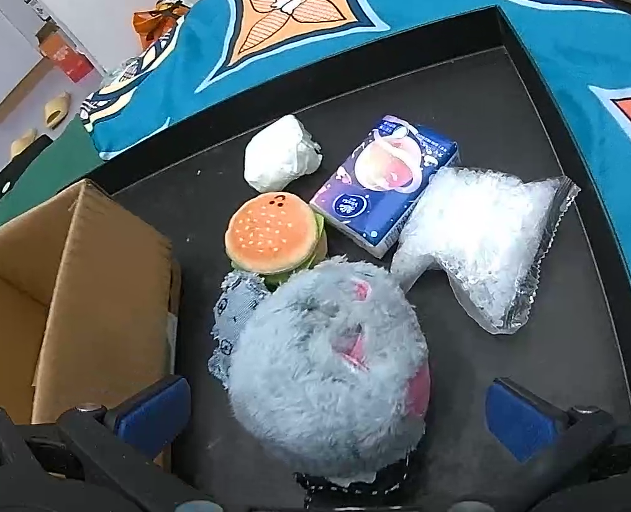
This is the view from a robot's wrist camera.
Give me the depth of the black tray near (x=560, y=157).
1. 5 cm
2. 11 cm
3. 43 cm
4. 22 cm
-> 4.
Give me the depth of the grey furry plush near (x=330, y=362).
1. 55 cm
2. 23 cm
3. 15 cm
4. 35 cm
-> 3.
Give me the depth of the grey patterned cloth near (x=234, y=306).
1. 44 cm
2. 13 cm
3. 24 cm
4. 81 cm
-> 3.
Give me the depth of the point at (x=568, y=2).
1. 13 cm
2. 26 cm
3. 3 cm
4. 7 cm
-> 2.
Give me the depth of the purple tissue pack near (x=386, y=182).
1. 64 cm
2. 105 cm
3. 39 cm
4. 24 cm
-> 4.
